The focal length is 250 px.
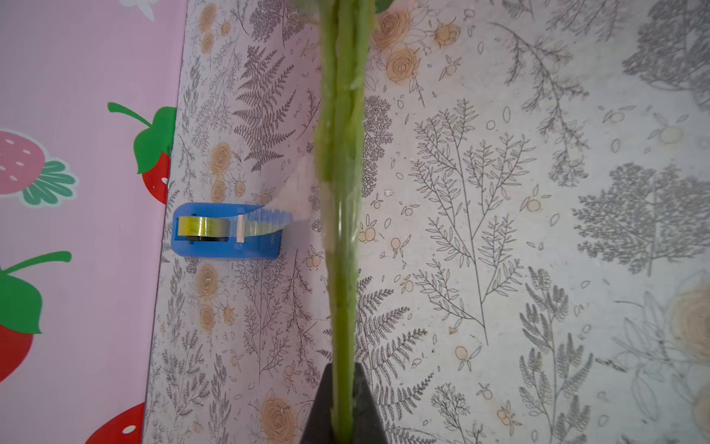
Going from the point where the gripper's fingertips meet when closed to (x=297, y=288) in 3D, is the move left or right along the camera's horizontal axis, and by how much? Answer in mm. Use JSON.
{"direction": "left", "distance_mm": 49}

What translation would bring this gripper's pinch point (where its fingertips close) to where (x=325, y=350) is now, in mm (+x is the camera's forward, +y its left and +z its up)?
(130, 19, -51)

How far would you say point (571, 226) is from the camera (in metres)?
0.155

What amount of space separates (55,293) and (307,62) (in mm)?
365

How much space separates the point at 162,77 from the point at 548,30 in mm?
480

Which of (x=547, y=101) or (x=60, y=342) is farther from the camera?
(x=60, y=342)

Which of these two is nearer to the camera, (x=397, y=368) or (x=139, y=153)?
(x=397, y=368)

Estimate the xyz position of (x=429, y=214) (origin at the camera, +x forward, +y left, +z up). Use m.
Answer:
(0.194, -0.065, 0.011)

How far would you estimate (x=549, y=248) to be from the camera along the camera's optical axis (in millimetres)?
159

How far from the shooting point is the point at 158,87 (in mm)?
375

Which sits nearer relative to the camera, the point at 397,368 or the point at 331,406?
the point at 331,406

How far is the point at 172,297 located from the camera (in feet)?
1.112

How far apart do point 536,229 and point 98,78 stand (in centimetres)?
50.0

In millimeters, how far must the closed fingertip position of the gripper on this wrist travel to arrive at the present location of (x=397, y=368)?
119

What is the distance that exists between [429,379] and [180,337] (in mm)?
314

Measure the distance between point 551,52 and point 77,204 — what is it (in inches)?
18.99

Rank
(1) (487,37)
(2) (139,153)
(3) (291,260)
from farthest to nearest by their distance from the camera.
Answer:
1. (2) (139,153)
2. (3) (291,260)
3. (1) (487,37)

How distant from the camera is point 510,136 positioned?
6.82 inches

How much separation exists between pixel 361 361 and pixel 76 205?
0.367m

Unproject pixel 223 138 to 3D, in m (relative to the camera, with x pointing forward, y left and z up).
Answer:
(0.315, 0.157, 0.110)

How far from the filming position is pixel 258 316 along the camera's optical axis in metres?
0.265

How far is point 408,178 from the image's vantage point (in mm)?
203

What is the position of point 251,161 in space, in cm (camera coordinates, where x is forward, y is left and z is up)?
(28.9, 11.1, 7.5)

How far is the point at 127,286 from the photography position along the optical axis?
332 mm

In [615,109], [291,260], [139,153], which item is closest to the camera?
[615,109]

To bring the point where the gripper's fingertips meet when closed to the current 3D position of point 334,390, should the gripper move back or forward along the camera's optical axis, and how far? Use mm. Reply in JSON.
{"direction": "back", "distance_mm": 28}

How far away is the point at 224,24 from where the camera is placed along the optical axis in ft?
1.094
